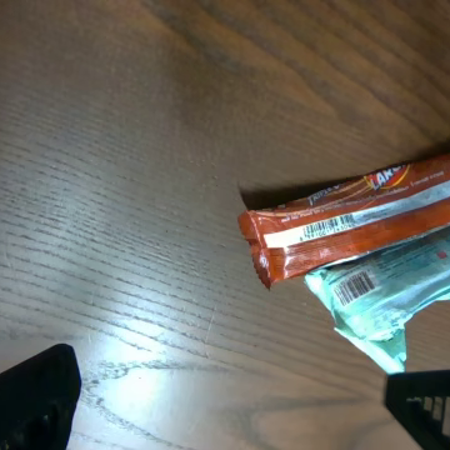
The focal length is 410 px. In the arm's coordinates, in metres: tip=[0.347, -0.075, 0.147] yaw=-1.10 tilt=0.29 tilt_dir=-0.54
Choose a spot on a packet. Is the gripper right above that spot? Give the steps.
Packet: at (373, 289)
Going straight down, the gripper lands at: (202, 205)
Gap right in the image: about 0.097 m
Gap up in the image: about -0.048 m
Image right, in the arm's axes = (cos(yaw), sin(yaw)) = (cos(-1.10), sin(-1.10)) = (0.454, -0.891)
Image up, in the arm's axes = (-sin(yaw), cos(yaw)) = (0.891, 0.454)
Move = gap right * image right + gap up * image up = 0.097 * (0.454, -0.891) + (-0.048) * (0.891, 0.454) = (0.001, -0.108) m
Goal = tip + move = (0.347, -0.075) + (0.001, -0.108) = (0.348, -0.183) m
Distance to move = sqrt(0.001^2 + (-0.108)^2) = 0.108 m
Lined up (within 0.02 m)? 0.108 >= 0.02, so no
